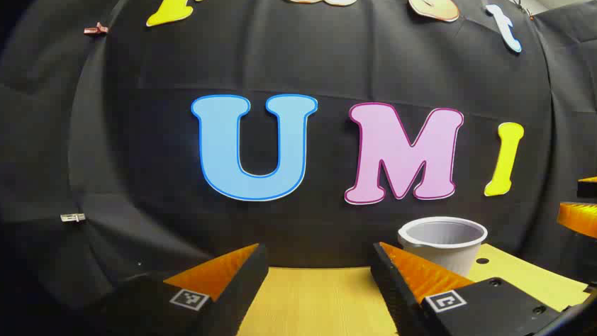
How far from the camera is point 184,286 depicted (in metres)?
0.085

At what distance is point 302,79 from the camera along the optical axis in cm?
38.3

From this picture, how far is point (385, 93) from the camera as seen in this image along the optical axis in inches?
15.22

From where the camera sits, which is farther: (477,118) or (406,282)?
(477,118)

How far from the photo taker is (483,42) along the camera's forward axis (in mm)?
357

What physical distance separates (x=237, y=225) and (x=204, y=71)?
1.186 feet

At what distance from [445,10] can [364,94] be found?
1.289 feet

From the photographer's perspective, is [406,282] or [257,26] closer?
[406,282]

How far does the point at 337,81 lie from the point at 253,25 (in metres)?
0.220

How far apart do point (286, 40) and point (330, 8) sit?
0.434 feet

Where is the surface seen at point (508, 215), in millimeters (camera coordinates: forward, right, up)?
(473, 649, -200)

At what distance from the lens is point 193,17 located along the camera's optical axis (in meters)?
0.360

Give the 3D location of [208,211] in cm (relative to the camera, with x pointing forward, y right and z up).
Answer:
(45.3, -19.4, -10.9)

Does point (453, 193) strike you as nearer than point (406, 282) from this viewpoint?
No

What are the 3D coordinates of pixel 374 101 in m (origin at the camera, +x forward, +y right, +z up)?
(0.390, 0.142, 0.140)

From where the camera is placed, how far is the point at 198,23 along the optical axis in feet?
1.185

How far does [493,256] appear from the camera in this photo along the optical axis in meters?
0.465

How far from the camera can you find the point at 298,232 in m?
0.472

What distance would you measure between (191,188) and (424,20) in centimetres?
67.3

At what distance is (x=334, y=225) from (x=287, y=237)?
10.6 centimetres

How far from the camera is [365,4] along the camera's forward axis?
359 millimetres
